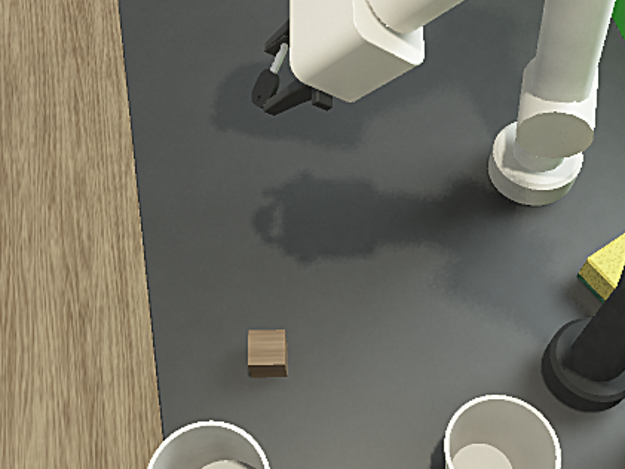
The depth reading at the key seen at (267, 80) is 516 mm.
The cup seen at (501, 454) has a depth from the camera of 614 mm.
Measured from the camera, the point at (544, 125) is 642 mm away.
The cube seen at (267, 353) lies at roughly 633 mm from the camera.
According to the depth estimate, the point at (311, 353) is 666 mm from the camera.
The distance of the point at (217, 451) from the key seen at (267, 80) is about 291 mm.
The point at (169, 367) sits 662 mm from the camera.
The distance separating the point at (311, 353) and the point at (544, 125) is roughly 278 mm.
